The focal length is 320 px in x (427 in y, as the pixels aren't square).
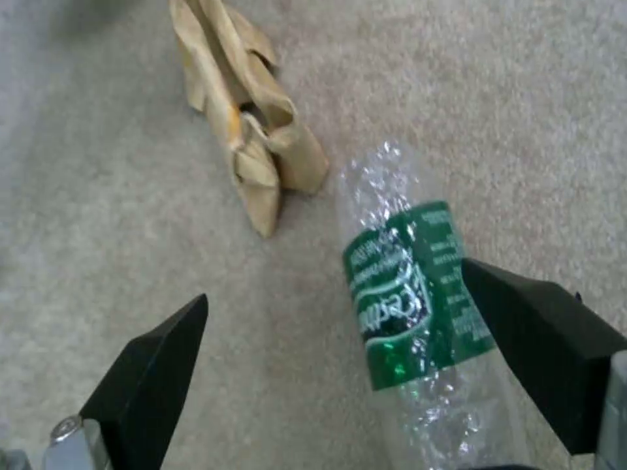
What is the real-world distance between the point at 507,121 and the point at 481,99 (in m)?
0.022

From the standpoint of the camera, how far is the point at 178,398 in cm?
10.3

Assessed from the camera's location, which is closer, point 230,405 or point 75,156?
point 230,405

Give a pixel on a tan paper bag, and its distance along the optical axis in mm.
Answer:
[248, 138], 193 mm

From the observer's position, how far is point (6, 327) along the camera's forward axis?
23.1 centimetres

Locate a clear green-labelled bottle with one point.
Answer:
[409, 301]

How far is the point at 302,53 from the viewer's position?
0.902 ft

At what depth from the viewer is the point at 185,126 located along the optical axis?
0.880ft

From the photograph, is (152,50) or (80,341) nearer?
(80,341)

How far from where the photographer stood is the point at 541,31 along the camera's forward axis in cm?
24.6

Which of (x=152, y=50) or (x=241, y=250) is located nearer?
(x=241, y=250)

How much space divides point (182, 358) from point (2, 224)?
270mm

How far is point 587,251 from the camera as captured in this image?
188 mm

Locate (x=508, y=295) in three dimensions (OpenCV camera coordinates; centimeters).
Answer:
(6.2, 1.5, 10.2)

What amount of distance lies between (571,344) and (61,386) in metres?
0.269

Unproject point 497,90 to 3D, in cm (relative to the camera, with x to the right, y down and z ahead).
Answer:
(13.5, -7.8, 23.5)

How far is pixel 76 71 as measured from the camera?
315mm

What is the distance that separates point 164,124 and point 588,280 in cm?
31.1

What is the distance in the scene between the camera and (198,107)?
0.262 meters
